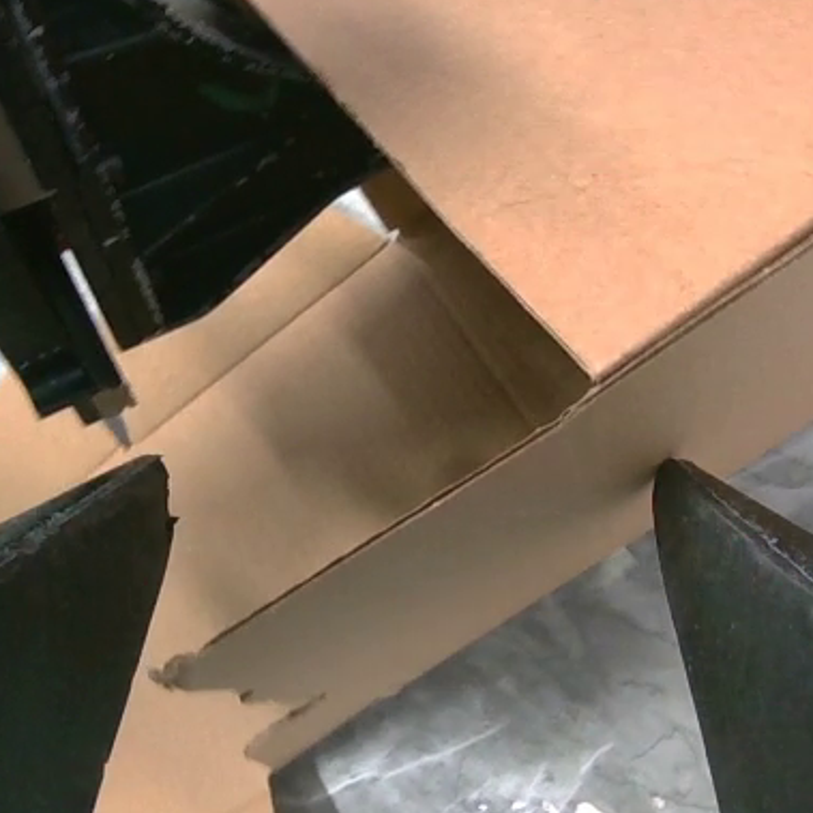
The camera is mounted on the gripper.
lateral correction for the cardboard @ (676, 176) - right 1.4 in
